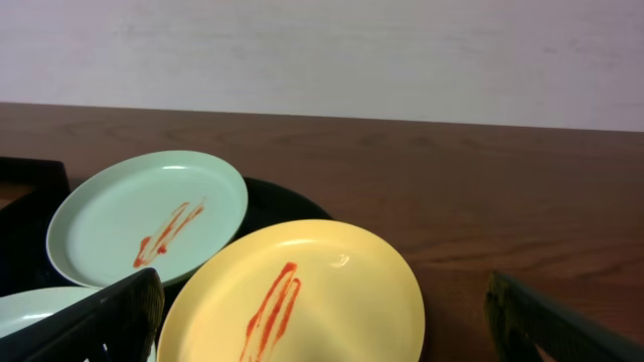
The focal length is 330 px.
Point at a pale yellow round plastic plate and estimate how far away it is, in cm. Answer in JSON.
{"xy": [342, 292], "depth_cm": 26.1}
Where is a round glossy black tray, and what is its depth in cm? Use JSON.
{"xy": [286, 201], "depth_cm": 36.6}
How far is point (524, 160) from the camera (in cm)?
45.0
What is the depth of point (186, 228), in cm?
31.8
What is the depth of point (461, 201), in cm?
37.9
